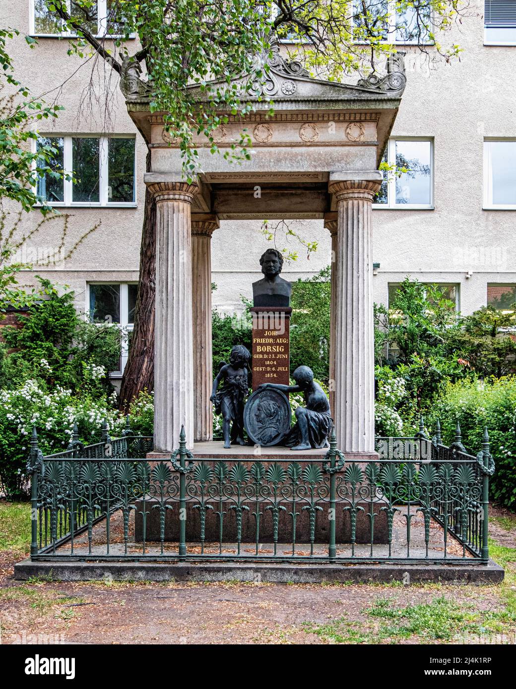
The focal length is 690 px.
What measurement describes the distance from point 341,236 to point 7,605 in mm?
5031

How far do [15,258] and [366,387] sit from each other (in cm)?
1179

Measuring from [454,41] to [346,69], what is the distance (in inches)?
155

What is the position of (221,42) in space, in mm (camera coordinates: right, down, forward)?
(-441, -3606, 8242)

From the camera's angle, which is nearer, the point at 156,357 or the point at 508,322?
the point at 156,357

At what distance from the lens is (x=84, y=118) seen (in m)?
16.7

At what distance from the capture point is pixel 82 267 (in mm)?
16906

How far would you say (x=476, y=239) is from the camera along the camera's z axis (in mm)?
16984

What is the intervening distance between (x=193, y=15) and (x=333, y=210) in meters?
3.30

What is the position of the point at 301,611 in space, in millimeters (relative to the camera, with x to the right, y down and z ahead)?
(355, 2189, 5652)

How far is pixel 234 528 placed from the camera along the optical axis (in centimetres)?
741

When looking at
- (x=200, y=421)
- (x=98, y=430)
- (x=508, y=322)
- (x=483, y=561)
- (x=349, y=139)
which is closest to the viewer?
(x=483, y=561)

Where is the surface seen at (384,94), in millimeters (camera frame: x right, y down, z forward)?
(1388, -2736, 7570)

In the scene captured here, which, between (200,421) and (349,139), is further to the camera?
(200,421)

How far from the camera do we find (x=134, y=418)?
11633mm

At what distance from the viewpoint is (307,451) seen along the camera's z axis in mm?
8117

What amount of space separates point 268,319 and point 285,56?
33.2 feet

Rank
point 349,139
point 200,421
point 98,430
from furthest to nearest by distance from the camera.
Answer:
point 98,430, point 200,421, point 349,139

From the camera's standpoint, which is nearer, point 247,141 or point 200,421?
point 247,141

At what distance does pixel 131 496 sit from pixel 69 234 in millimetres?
10704

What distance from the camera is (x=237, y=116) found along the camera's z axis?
779 cm

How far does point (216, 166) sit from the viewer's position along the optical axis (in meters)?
7.92

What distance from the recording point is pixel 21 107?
26.2 feet
